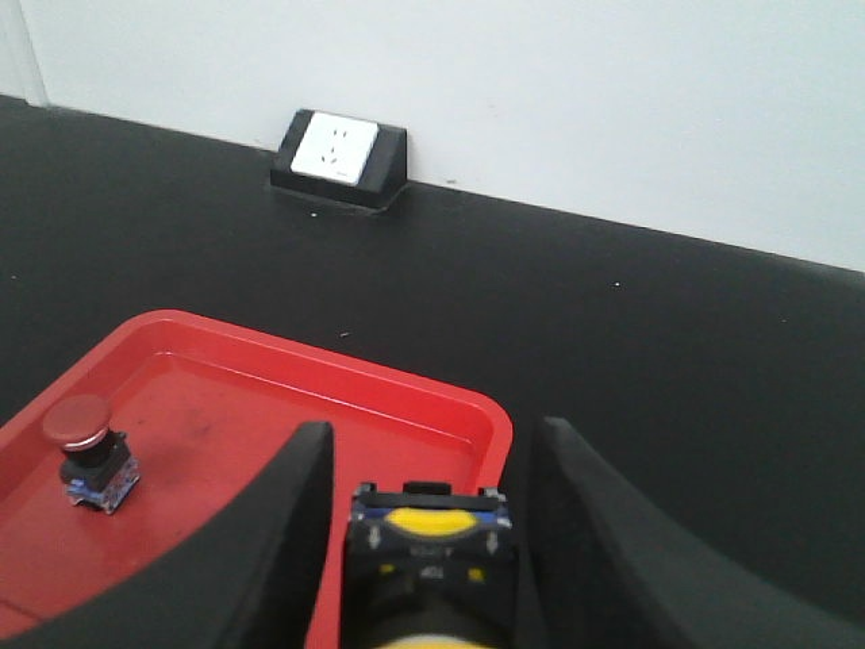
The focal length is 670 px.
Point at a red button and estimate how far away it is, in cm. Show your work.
Pixel: (76, 422)
Edges: (76, 396), (76, 450)
Size in the image = 450 − 396 = 54 px
True size ≈ 3.5 cm
Depth = focal length × true size ÷ size in the image = 670 × 3.5 ÷ 54 = 43.4 cm
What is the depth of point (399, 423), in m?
0.520
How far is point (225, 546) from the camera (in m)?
0.077
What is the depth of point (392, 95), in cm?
79.8
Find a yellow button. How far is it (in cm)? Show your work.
Pixel: (419, 521)
Edges: (387, 520), (474, 524)
Size in the image = √((474 − 387)² + (524 − 520)²) = 87 px
True size ≈ 1.7 cm
Depth = focal length × true size ÷ size in the image = 670 × 1.7 ÷ 87 = 13.1 cm
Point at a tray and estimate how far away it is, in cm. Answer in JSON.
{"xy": [208, 395], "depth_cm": 53.5}
